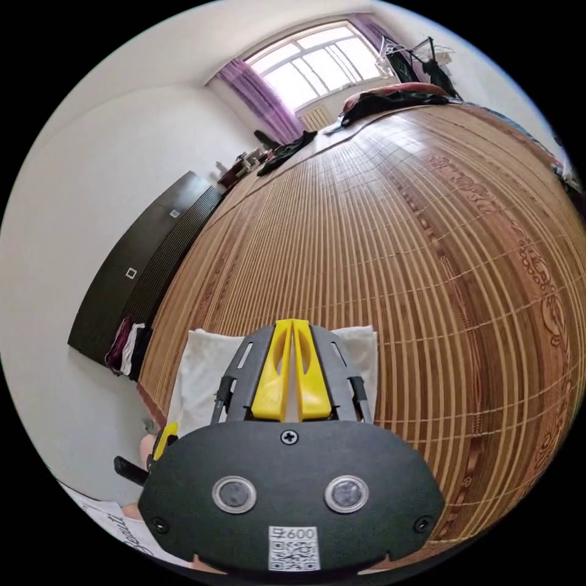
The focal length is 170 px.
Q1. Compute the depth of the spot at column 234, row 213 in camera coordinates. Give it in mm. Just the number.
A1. 919

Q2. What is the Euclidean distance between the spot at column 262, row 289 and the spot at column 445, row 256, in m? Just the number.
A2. 0.355

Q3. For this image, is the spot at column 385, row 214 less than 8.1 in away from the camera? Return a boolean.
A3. false

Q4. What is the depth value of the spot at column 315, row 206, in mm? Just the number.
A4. 432

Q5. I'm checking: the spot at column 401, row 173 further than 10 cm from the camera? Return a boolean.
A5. true

